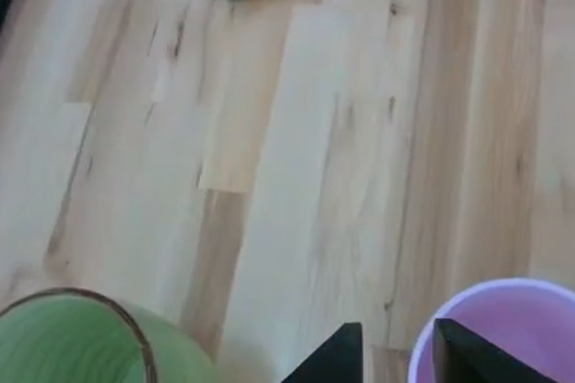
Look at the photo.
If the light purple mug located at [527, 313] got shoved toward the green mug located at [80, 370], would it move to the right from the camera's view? No
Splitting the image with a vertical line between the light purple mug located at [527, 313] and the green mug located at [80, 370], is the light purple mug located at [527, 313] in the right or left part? Right
